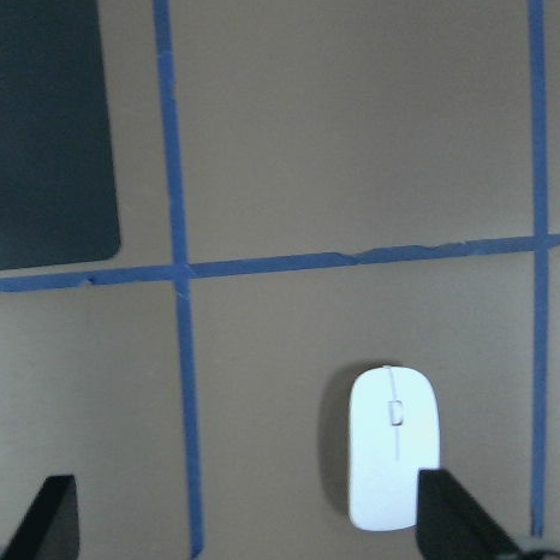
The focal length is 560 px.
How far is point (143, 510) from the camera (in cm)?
38.2
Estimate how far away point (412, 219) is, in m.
0.366
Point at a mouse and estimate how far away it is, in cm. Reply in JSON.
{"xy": [393, 403], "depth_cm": 36.9}
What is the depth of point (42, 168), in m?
0.348
